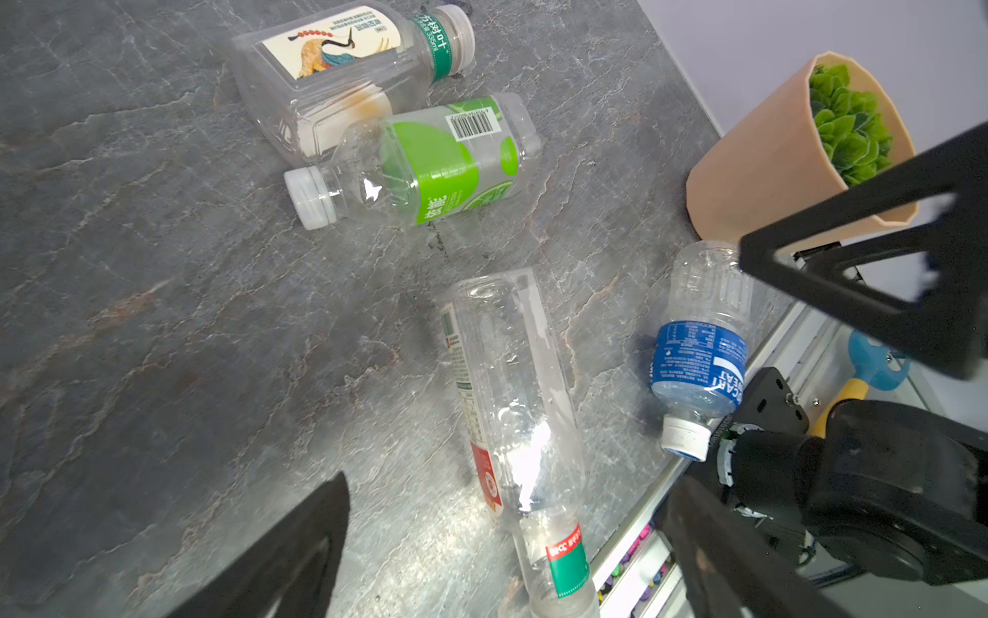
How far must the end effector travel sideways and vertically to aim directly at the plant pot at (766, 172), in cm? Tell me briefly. Slide 21.0cm right and 5.2cm up.
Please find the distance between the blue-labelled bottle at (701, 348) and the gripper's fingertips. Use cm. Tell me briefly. 21.6cm, roughly.
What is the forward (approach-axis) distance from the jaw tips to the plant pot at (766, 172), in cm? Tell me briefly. About 21.9cm along the axis.
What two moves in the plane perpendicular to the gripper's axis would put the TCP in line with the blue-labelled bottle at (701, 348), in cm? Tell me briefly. Go 14.8cm right and 5.2cm down.
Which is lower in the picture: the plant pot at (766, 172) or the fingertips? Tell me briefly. In the picture, the fingertips appear lower than the plant pot at (766, 172).
